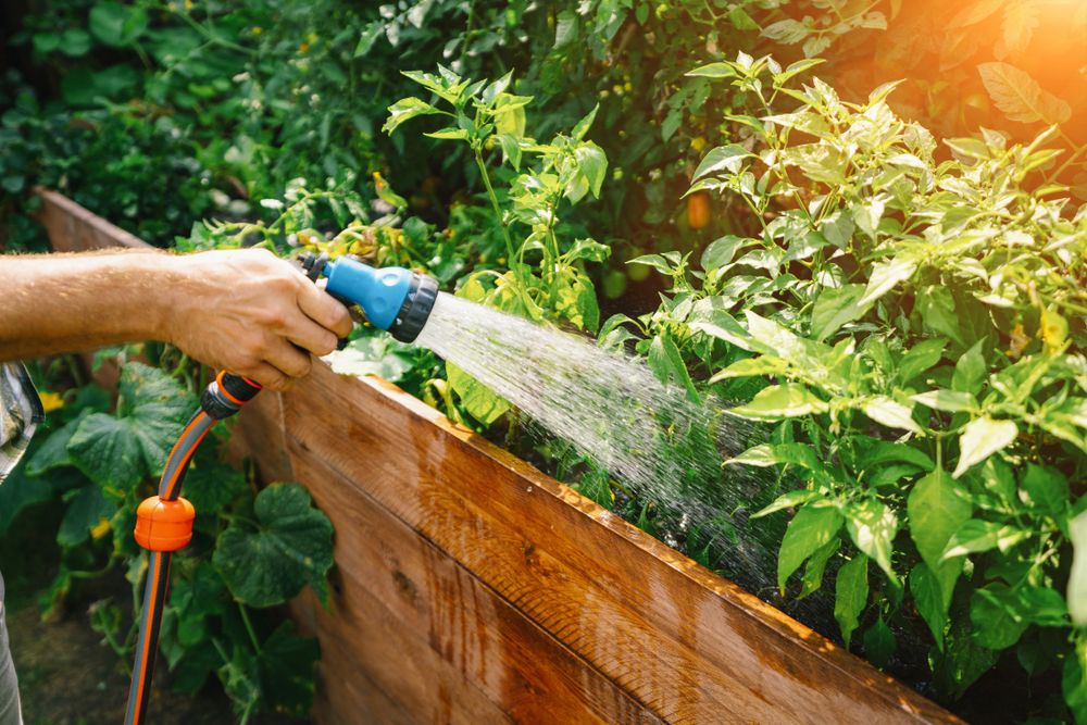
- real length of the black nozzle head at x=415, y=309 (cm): 5.2
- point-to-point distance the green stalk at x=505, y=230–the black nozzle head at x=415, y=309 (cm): 11.8
